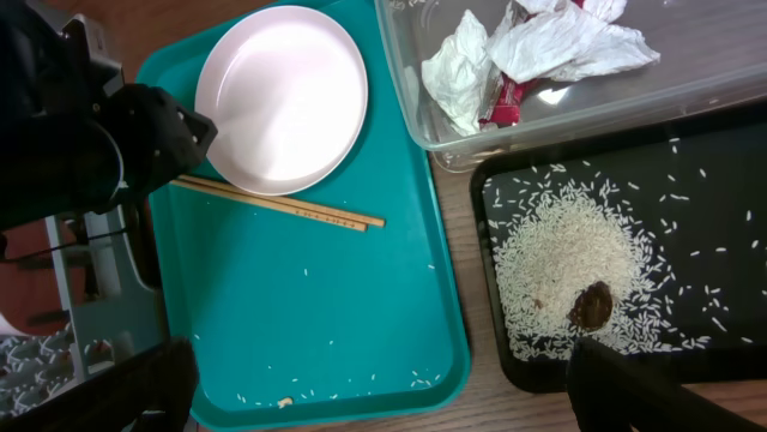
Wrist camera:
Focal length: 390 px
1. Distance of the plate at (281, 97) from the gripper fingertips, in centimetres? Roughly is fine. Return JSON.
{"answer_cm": 36}
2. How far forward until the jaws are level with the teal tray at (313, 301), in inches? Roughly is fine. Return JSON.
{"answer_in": 10}
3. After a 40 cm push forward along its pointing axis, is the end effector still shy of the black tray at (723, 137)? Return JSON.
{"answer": false}
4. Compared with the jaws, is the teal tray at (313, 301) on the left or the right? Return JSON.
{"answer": "left"}
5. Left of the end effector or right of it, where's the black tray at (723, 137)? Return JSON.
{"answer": "right"}
